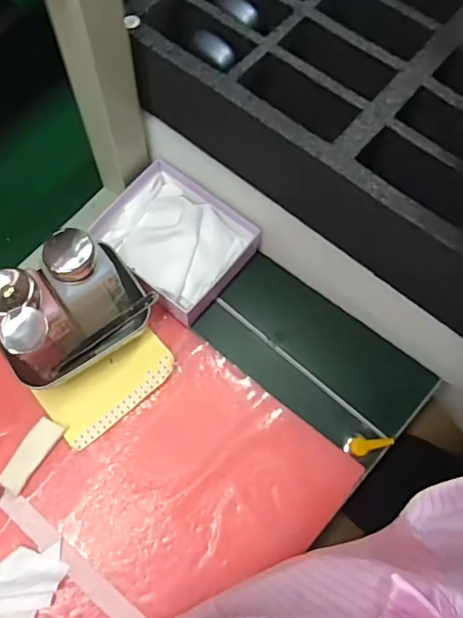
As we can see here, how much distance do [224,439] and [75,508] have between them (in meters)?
0.145

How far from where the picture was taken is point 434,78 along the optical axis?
41.3 cm

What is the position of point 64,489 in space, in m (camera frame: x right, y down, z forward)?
(-0.149, 0.161, 0.421)

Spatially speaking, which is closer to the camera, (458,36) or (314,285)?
(458,36)

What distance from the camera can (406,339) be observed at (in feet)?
1.582

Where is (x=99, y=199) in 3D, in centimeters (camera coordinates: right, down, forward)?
(-14.4, -11.6, 53.6)

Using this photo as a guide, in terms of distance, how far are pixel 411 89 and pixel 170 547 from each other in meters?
0.410

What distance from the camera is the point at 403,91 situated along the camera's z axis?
403 mm

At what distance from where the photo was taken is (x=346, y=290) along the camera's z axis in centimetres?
49.8

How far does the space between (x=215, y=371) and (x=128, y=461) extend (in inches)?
4.50

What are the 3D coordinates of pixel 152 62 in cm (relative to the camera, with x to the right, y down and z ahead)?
(-6.7, -19.8, 41.5)

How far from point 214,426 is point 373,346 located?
6.84 inches

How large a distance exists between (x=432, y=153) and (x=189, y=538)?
35.5 cm

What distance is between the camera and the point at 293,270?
1.700 feet

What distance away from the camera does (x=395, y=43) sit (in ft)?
1.386

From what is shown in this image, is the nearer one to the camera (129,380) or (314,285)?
(129,380)

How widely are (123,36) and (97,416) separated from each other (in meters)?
0.311

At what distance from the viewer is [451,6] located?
17.21 inches

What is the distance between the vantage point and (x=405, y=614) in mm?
186

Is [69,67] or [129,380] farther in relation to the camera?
[129,380]

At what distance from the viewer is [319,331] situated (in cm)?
52.3
